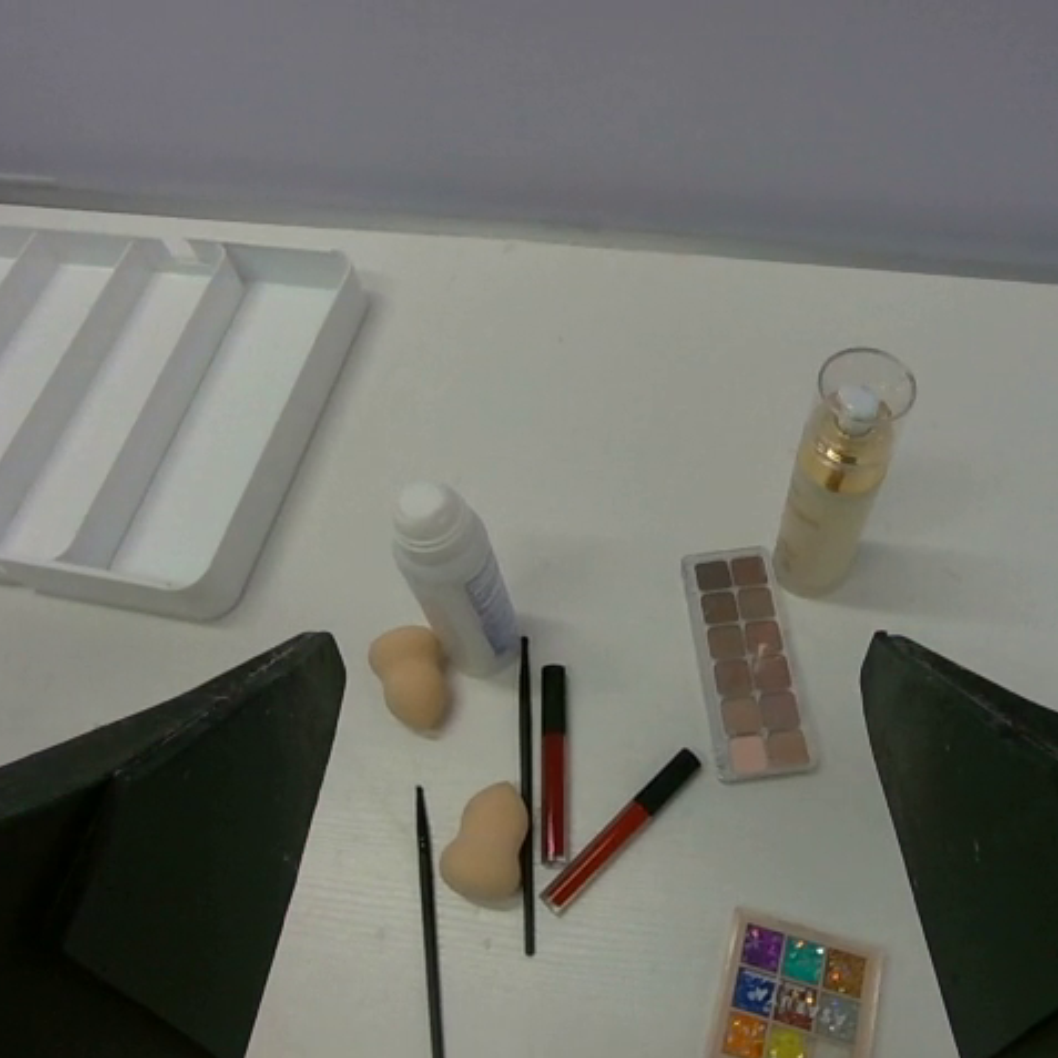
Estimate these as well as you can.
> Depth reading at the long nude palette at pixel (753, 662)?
47.5 centimetres
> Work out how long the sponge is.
5.8 centimetres
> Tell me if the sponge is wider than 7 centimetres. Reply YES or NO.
NO
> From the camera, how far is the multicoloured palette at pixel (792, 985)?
39.4 centimetres
